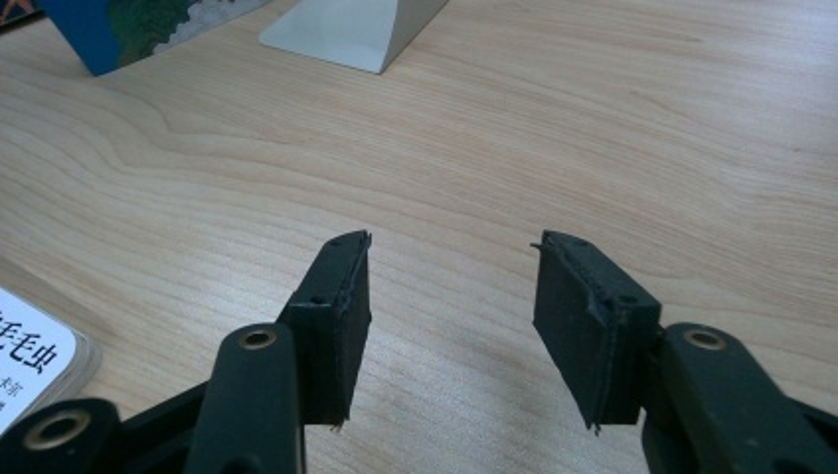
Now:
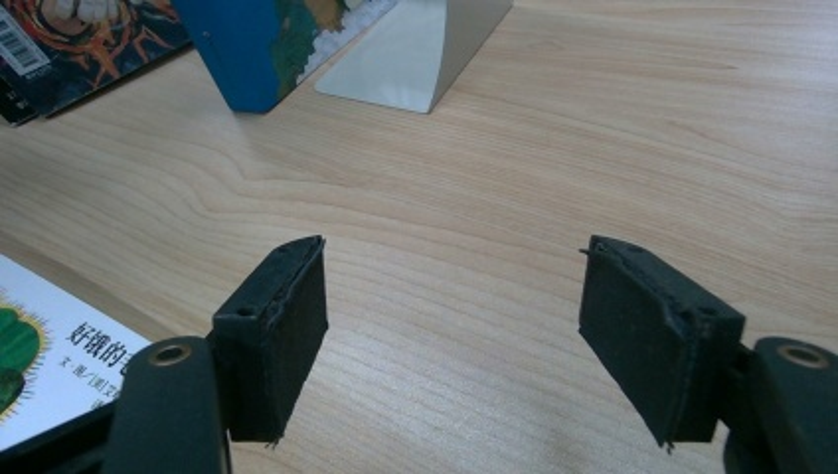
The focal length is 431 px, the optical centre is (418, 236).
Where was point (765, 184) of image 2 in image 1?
[723, 160]
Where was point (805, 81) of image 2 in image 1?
[768, 59]
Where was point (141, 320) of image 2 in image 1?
[31, 284]
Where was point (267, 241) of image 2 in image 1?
[189, 200]
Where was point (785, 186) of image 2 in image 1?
[743, 162]
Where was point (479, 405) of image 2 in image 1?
[409, 384]
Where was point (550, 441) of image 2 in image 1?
[483, 423]
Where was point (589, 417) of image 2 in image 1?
[527, 398]
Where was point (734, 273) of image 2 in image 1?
[686, 249]
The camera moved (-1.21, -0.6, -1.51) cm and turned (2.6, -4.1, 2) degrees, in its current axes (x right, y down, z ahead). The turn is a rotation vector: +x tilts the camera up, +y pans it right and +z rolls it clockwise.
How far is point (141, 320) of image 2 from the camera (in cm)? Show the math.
Match in image 1: (31, 284)
Lens distortion: small
Corrected for the turn = (31, 284) rotated by (-2.6, 4.1, -2) degrees = (83, 313)
Parallax in x = 83 - 141 = -58 px
Pixels from centre = 83 - 418 = -335 px
Depth = (focal length * move right - pixels from centre * move ahead) / parallax = (431 * (-1.21) - (-335) * (-1.51)) / (-58) = (-521.51 - 505.85) / (-58) = -1027.36 / (-58) = 17.7 cm
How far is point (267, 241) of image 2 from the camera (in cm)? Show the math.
Match in image 1: (189, 200)
Lens distortion: small
Corrected for the turn = (189, 200) rotated by (-2.6, 4.1, -2) degrees = (227, 228)
Parallax in x = 227 - 267 = -40 px
Pixels from centre = 227 - 418 = -191 px
Depth = (focal length * move right - pixels from centre * move ahead) / parallax = (431 * (-1.21) - (-191) * (-1.51)) / (-40) = (-521.51 - 288.41) / (-40) = -809.92 / (-40) = 20.2 cm
